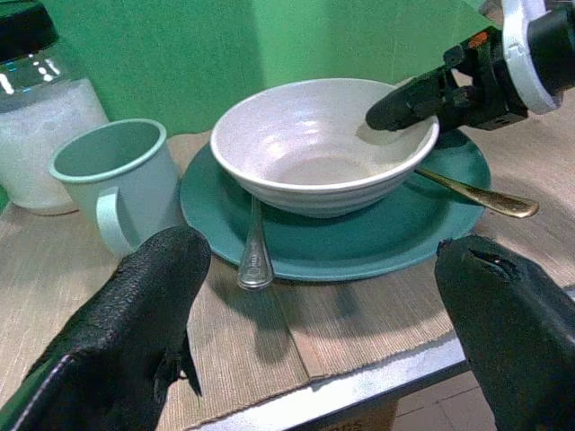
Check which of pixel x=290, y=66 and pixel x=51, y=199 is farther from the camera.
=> pixel x=290, y=66
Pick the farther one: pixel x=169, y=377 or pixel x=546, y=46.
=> pixel x=546, y=46
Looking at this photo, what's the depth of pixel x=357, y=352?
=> around 204 millimetres
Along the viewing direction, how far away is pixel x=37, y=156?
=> around 293 millimetres
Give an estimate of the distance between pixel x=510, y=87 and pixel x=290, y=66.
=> around 260 millimetres
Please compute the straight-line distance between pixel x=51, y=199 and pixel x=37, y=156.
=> around 41 millimetres
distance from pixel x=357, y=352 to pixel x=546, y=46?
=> around 193 millimetres
